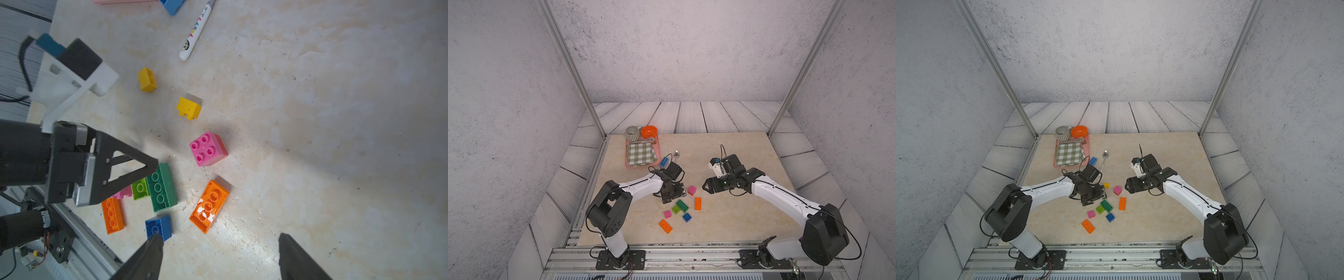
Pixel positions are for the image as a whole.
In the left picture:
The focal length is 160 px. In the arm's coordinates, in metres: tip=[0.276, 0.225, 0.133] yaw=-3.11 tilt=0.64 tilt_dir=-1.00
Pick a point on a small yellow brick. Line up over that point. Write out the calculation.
Small yellow brick: pixel (189, 107)
Going straight down, the gripper lands at: (254, 196)
Error right in the picture ≈ -0.090 m
Error up in the picture ≈ 0.116 m
Picture right, in the arm's axes = (cos(yaw), sin(yaw)) = (cos(-3.11), sin(-3.11)) = (-1.000, -0.032)
Picture up, in the arm's axes = (-sin(yaw), cos(yaw)) = (0.032, -1.000)
Move = error right · picture right + error up · picture up = -0.090 · (-1.000, -0.032) + 0.116 · (0.032, -1.000) = (0.094, -0.113) m
New position = tip + move = (0.276, 0.225) + (0.094, -0.113) = (0.370, 0.112) m
Length of the move = √(0.094² + (-0.113)²) = 0.147 m
Lined up before moving (within 0.02 m)? 0.147 ≥ 0.02, so no
